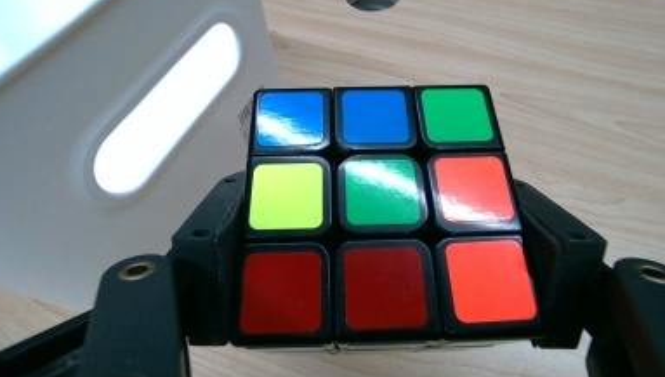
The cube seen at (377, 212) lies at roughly 3.0 inches from the camera.
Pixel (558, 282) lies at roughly 2.7 inches from the camera.
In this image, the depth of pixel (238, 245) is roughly 3.0 inches.
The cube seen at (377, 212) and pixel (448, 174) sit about 0.7 inches from each other.
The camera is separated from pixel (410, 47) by 11.9 inches.
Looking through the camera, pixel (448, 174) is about 3.2 inches away.
